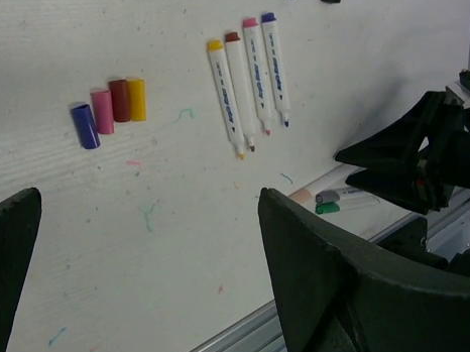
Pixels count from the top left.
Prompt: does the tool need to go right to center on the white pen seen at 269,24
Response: Yes

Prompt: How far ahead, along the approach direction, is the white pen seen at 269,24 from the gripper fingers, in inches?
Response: 8.9

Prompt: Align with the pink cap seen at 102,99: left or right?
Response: left

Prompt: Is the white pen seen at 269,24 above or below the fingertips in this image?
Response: Above

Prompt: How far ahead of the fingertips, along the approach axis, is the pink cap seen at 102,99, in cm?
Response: 11.7

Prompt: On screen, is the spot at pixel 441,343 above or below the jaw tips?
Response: Below

